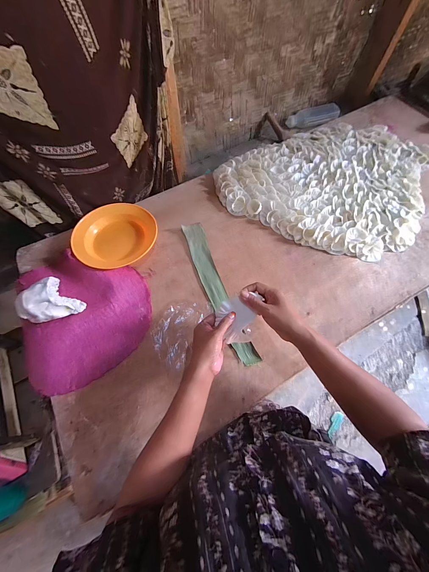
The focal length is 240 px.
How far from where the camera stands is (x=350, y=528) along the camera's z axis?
20.9 cm

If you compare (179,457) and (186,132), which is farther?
(186,132)

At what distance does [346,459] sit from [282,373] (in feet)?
0.789

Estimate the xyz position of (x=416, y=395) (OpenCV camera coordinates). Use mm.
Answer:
(1111, 602, 1334)

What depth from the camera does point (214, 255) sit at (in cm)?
66.1

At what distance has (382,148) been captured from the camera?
0.798 m

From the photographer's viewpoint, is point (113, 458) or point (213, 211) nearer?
point (113, 458)

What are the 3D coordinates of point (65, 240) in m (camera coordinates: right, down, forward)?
(-0.412, -0.127, 0.671)

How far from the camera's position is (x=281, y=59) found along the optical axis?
81.8 centimetres

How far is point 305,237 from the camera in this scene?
666mm

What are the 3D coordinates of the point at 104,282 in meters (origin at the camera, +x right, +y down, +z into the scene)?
(-0.275, -0.008, 0.602)

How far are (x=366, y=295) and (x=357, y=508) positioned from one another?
19.12 inches

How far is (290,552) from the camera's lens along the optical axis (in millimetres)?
204

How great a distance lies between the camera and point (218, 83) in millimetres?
780

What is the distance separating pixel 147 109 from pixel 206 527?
761mm

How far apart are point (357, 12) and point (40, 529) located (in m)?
2.497

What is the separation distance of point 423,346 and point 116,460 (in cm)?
175.4

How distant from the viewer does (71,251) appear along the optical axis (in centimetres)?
62.5

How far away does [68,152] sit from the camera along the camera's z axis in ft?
1.870

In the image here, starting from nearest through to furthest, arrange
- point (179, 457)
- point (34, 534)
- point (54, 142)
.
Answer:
1. point (179, 457)
2. point (54, 142)
3. point (34, 534)

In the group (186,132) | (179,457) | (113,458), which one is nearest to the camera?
(179,457)

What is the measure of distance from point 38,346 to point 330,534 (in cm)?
60.5

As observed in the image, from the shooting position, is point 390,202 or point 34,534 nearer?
point 390,202
